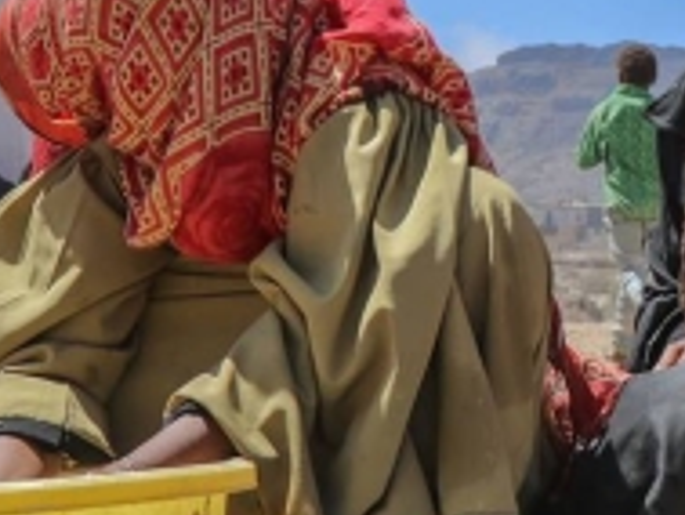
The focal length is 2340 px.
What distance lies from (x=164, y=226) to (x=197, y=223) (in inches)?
1.7

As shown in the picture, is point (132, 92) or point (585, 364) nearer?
point (132, 92)

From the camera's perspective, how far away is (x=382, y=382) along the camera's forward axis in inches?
104

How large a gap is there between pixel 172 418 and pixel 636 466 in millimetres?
565

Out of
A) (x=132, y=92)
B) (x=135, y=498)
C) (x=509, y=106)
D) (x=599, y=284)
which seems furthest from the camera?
(x=509, y=106)

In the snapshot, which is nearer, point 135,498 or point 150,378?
point 135,498

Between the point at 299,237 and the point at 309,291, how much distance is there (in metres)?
0.09

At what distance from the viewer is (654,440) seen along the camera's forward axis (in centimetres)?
273

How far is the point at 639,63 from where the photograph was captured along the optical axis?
10461 mm

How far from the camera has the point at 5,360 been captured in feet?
9.21

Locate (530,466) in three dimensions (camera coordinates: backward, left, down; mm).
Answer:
(-2897, -233, 257)

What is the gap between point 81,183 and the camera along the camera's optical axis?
9.54 ft

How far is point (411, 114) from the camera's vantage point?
2758 millimetres

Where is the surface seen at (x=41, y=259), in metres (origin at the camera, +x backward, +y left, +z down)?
(-2.89, 0.37, 0.00)

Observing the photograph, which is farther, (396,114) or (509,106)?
(509,106)

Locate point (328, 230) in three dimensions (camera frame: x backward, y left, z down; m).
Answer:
(-2.66, 0.02, -0.03)

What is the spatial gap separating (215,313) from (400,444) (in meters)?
0.35

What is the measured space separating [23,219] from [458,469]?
683 mm

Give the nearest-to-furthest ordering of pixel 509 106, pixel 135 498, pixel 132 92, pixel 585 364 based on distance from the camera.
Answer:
pixel 135 498, pixel 132 92, pixel 585 364, pixel 509 106

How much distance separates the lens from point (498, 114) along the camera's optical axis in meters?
72.5

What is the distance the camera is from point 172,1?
2711mm

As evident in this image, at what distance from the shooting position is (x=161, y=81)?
2717 millimetres

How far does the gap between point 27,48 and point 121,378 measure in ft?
1.37
